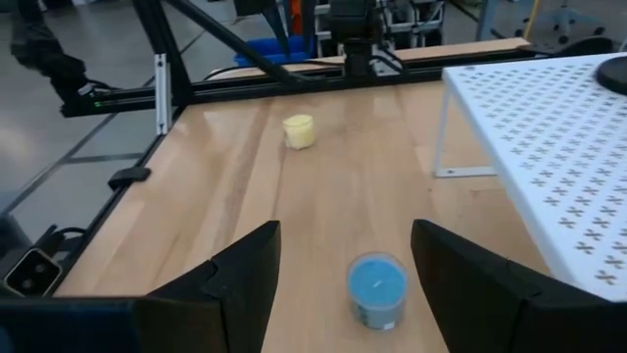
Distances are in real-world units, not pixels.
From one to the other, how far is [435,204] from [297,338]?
0.214 meters

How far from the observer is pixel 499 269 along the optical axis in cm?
6.9

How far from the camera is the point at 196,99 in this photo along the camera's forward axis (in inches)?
26.27

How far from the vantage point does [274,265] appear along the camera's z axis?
9.6 centimetres

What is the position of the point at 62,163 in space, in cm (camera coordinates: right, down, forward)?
(-173.6, -10.7, 216.4)

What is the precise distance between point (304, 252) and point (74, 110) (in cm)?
66.0

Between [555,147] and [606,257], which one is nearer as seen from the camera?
[606,257]

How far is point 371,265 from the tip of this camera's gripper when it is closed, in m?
0.181

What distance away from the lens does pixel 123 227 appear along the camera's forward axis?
40.5cm

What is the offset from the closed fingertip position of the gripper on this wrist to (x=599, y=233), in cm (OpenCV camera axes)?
(13.2, 0.9, 4.8)

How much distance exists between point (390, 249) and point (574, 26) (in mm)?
4034

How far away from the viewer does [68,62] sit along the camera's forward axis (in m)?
0.633

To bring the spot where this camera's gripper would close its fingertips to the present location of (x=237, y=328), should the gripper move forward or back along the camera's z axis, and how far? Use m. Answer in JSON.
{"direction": "back", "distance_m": 0.043}

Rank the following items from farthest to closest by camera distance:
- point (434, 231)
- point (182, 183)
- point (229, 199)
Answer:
point (182, 183)
point (229, 199)
point (434, 231)

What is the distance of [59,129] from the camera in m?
2.644

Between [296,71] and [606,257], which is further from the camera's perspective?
[296,71]

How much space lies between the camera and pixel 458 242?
0.085 meters

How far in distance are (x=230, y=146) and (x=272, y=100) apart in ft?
0.542

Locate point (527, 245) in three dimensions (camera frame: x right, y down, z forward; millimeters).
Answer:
(212, 66, 313)

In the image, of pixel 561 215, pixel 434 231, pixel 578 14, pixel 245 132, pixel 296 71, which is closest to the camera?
pixel 434 231

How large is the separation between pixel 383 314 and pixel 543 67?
276 millimetres

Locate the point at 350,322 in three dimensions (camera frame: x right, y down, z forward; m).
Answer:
(0.031, 0.125, 0.277)

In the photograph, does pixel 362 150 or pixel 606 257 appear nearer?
pixel 606 257

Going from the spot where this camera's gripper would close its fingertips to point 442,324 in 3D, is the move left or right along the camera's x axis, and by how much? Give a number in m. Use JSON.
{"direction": "right", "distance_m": 0.024}

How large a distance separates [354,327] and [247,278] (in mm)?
234

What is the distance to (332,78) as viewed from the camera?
634 mm

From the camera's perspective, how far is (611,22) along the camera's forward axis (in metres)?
2.901
